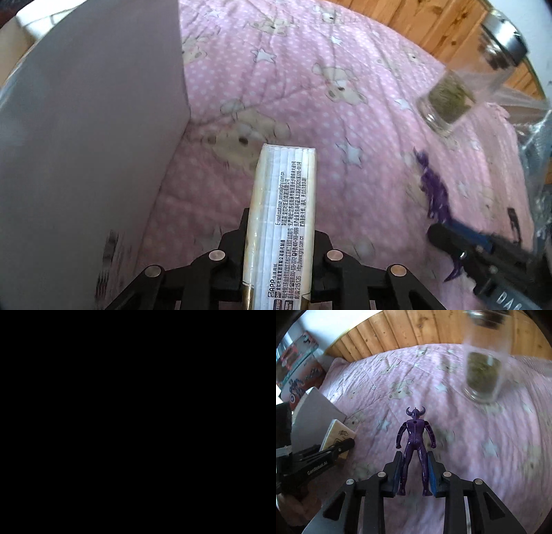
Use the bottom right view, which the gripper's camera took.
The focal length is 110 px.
does the tissue pack at column 339, row 437 exceed 67 mm in distance from the camera
A: No
B: Yes
B
does pixel column 465, row 414 exceed 300 mm in distance from the camera
A: No
B: Yes
A
does pixel column 371, row 471 exceed 200 mm in distance from the camera
A: Yes
B: No
B
